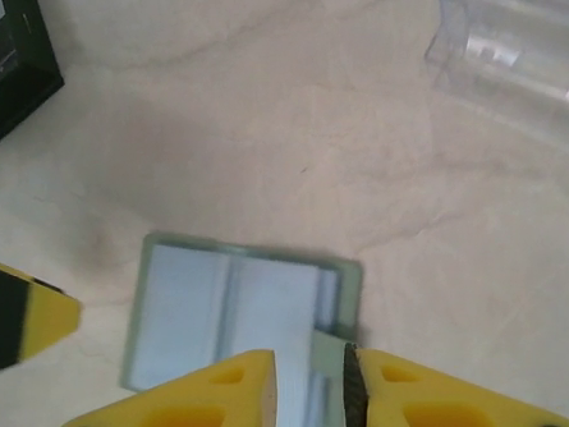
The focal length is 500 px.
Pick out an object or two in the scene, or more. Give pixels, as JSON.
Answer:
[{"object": "clear tray", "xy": [541, 69]}]

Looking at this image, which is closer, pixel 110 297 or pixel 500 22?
pixel 500 22

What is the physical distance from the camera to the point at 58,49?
1.426 ft

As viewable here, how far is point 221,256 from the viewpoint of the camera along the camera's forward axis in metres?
0.321

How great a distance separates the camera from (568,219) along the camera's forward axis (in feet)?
0.782

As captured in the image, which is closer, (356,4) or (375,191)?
(375,191)

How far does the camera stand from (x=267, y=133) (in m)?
0.324

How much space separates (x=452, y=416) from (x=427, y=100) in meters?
0.233

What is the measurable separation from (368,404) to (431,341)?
207mm

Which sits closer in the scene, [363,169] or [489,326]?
[489,326]

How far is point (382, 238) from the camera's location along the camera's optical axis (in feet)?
0.920

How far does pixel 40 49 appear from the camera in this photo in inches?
16.54

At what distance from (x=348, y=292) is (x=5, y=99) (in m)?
0.329

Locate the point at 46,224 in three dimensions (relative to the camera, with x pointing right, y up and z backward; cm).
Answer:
(-19.1, -0.8, -41.1)

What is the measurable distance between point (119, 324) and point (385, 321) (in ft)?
0.634

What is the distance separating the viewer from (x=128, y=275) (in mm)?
365

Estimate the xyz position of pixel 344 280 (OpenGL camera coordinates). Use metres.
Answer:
(0.034, -0.038, -0.285)

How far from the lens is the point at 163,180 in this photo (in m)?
0.360
